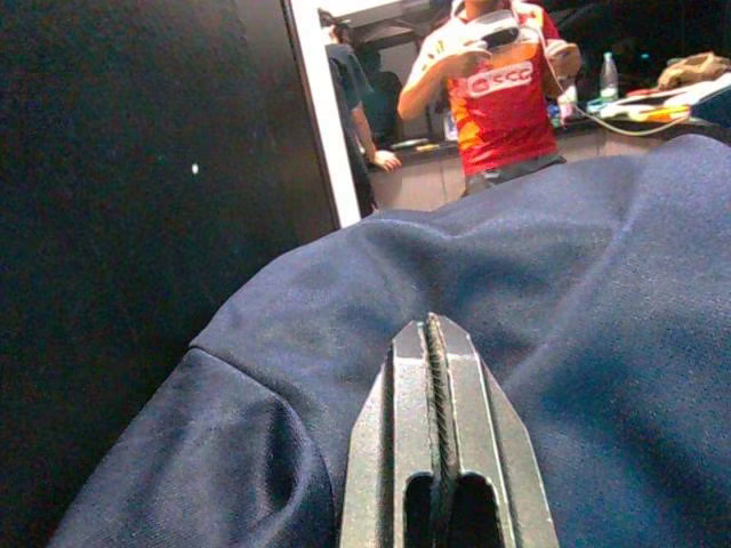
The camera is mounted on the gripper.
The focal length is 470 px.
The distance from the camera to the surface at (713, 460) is 7.8 cm.
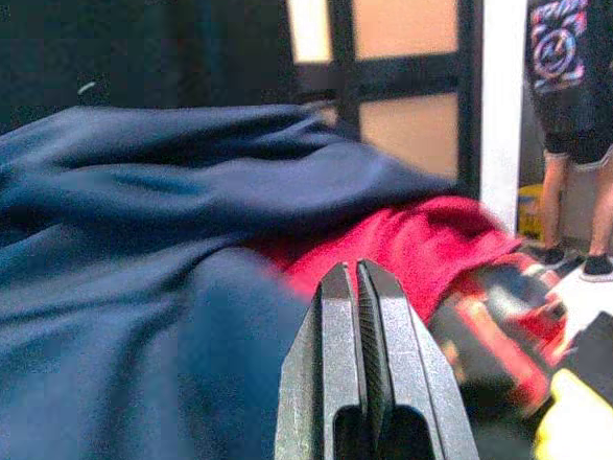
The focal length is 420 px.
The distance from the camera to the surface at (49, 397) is 11.3 cm.
